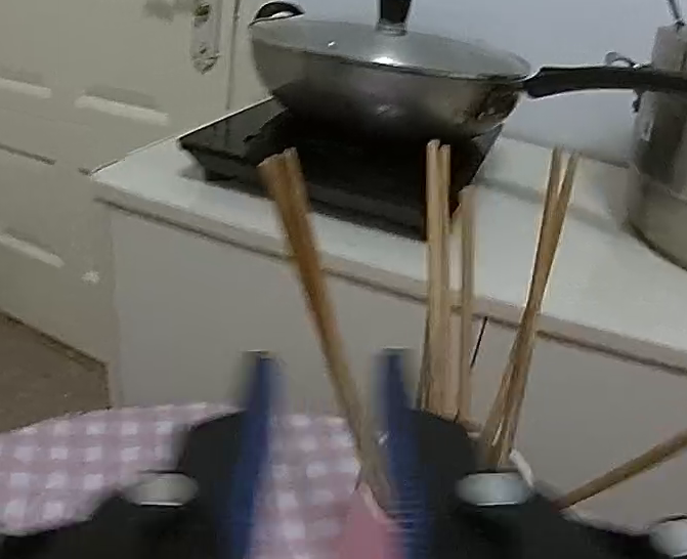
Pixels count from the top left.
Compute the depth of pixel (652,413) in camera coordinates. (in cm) 48.4 centimeters.
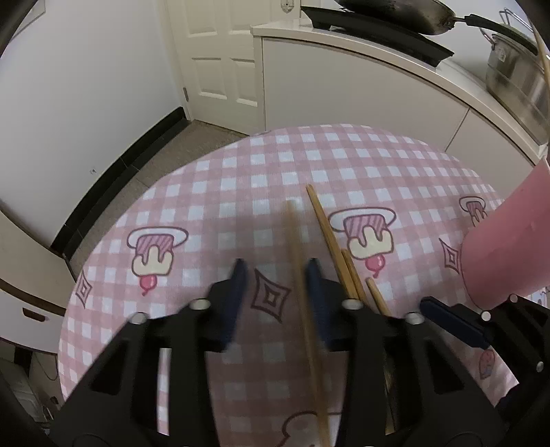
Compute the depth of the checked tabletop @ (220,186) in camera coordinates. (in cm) 16.1 centimeters.
